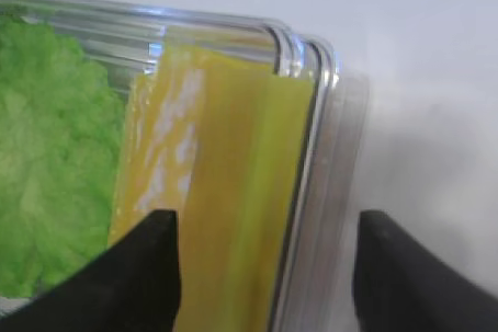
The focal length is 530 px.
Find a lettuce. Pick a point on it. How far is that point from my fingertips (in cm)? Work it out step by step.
Where the fingertips would meet: at (267, 287), depth: about 11.9 cm
Lettuce: at (20, 117), depth: about 23.5 cm
Forward = object depth - fingertip depth = 23.5 - 11.9 = 11.6 cm
Right of the fingertips: about -10.8 cm
Down from the fingertips: about -4.3 cm
Distance = sqrt(forward^2 + right^2 + down^2) = sqrt(11.6^2 + (-10.8)^2 + (-4.3)^2) = 16.4 cm
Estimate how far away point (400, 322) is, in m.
0.09
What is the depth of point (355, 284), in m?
0.12
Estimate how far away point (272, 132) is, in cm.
12.9
